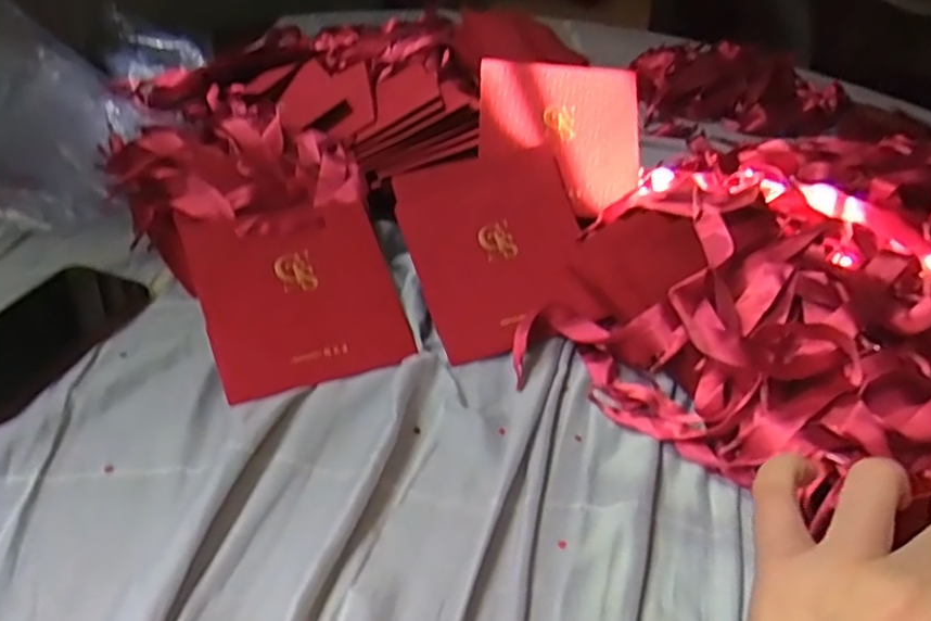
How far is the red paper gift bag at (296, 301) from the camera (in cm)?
50.9
